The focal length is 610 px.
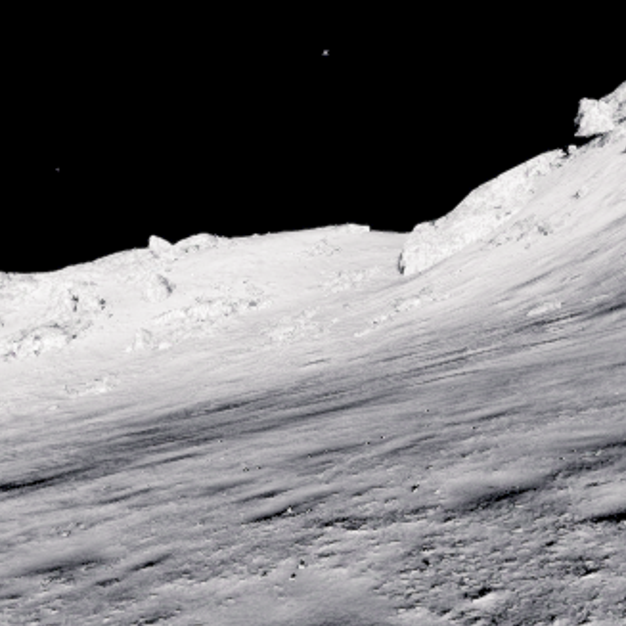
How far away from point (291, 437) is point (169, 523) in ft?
15.3

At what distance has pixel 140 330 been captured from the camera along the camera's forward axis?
156ft

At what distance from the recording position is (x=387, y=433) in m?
9.39

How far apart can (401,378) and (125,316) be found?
39.4 m

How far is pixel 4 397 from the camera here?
134 feet

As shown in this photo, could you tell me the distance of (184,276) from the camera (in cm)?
6053

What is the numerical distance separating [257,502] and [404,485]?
1779 millimetres

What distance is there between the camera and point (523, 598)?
3369mm

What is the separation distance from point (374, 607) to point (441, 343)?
2369 cm

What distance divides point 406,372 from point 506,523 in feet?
54.2

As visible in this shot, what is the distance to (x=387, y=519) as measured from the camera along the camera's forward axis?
5.17 m

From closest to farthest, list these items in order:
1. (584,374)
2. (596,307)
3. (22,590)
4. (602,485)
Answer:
(602,485), (22,590), (584,374), (596,307)

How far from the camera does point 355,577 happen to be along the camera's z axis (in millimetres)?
4103

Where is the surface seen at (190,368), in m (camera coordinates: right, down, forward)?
(-8.21, 3.71, 39.42)

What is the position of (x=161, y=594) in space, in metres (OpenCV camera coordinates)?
(-1.17, 2.15, 4.51)

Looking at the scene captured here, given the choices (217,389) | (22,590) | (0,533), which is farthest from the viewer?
(217,389)

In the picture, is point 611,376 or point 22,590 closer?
point 22,590

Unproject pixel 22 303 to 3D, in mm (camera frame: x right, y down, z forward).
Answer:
(-31362, -937, 62278)

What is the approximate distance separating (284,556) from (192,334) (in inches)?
1689

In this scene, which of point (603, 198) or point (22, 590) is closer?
point (22, 590)

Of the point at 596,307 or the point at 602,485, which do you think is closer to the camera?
the point at 602,485

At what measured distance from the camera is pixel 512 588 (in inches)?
138

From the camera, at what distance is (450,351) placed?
79.3ft
